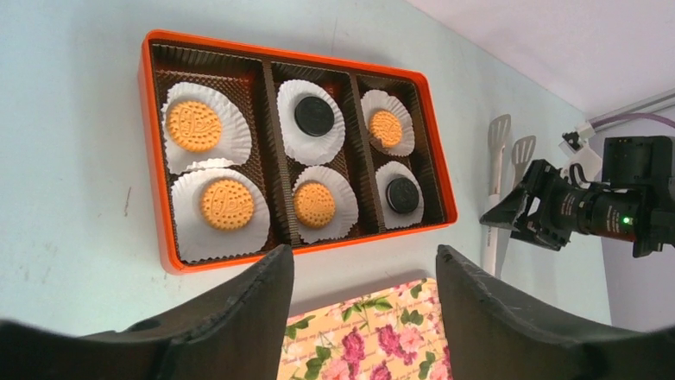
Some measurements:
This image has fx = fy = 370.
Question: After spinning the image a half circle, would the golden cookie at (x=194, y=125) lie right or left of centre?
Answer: right

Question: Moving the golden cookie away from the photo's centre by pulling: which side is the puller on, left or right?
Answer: left

